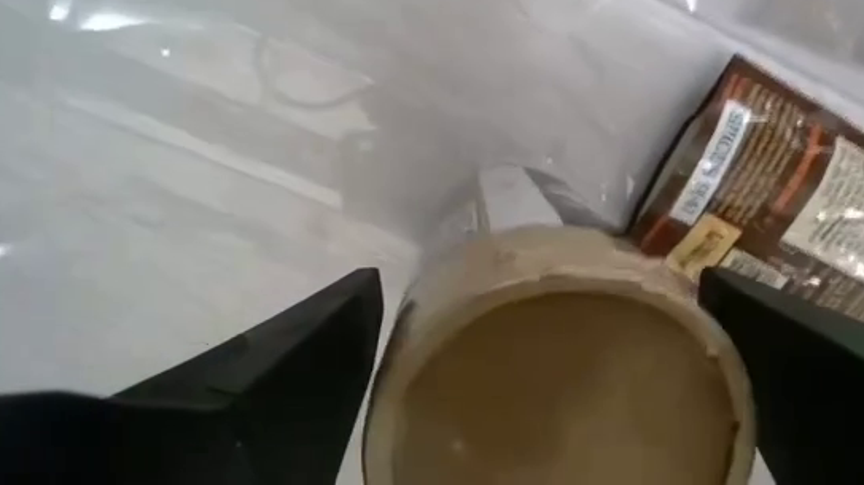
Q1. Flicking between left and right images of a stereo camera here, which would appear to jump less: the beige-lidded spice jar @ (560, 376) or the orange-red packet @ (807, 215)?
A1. the orange-red packet

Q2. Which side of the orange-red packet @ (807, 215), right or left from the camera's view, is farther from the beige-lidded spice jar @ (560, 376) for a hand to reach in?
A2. right

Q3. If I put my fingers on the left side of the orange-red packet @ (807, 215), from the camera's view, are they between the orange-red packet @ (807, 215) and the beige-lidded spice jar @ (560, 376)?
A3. yes

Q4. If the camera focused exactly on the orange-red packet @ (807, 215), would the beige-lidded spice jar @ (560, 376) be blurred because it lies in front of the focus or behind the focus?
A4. in front of the focus

